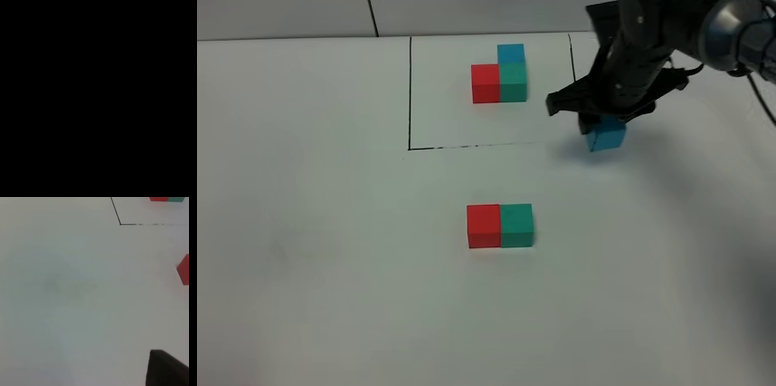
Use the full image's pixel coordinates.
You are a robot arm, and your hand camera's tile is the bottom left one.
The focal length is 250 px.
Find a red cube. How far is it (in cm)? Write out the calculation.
Location: (185, 269)
Endpoints: (184, 257), (184, 284)
Size in the image = 284 - 257 = 27 px
True size: about 4.8 cm
Depth = focal length * true size / size in the image = 250 * 4.8 / 27 = 44.4 cm
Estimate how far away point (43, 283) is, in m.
0.43
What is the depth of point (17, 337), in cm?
37.0
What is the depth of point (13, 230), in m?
0.49
